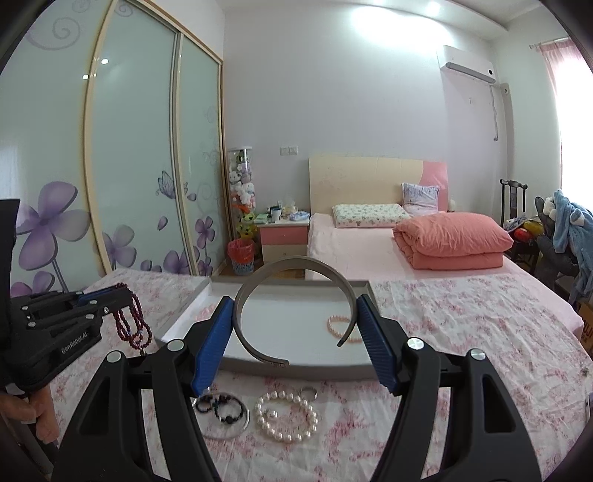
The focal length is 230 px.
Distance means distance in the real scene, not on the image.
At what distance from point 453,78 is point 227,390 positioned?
313.0cm

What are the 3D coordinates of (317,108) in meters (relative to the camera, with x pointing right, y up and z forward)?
(0.214, 1.309, 1.995)

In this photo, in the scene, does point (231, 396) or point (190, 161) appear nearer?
point (231, 396)

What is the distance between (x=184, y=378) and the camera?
2.37 inches

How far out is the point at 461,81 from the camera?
5.364 feet

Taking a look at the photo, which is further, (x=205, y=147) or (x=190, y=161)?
(x=205, y=147)

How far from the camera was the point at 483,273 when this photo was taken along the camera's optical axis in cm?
96.0

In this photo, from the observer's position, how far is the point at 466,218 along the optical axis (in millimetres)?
1098

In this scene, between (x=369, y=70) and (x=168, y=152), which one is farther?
(x=369, y=70)

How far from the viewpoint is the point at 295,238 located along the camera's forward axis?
2.056 meters

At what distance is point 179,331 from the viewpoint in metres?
0.326

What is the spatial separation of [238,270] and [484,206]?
2935mm

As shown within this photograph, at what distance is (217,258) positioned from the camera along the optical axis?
2.118 m

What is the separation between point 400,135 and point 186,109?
2011 millimetres

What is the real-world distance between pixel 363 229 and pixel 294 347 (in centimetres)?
154.7

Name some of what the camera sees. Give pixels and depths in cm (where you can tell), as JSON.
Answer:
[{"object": "black bead bracelet", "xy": [220, 408]}, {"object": "white pearl bracelet", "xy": [287, 416]}, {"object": "grey headband", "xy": [292, 265], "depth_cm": 13.6}, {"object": "ring", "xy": [308, 392]}]

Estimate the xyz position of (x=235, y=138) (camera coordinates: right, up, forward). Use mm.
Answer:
(-632, 1059, 2160)

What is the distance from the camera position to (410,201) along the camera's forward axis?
1991 millimetres
